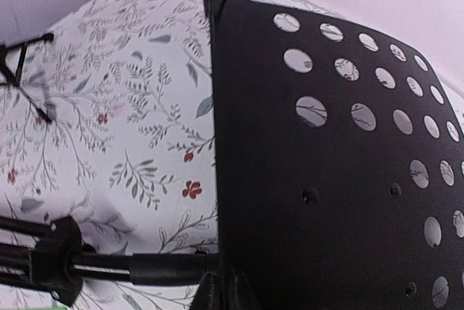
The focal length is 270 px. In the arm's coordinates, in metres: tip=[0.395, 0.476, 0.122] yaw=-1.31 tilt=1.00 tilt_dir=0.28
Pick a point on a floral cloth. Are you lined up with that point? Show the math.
Floral cloth: at (122, 161)
Spot straight below the gripper: (228, 288)
Error right in the image ≈ -0.097 m
Error up in the image ≈ 0.111 m
Image right, in the arm's axes = (cos(yaw), sin(yaw)) = (cos(-1.31), sin(-1.31)) = (0.258, -0.966)
Image up, in the arm's axes = (-sin(yaw), cos(yaw)) = (0.966, 0.258)
Move = error right * image right + error up * image up = -0.097 * (0.258, -0.966) + 0.111 * (0.966, 0.258) = (0.082, 0.122) m
Target = tip + move = (0.395, 0.476) + (0.082, 0.122) = (0.477, 0.598) m
Length of the move = sqrt(0.082^2 + 0.122^2) = 0.147 m
Lined up (within 0.02 m)? 0.147 >= 0.02, so no
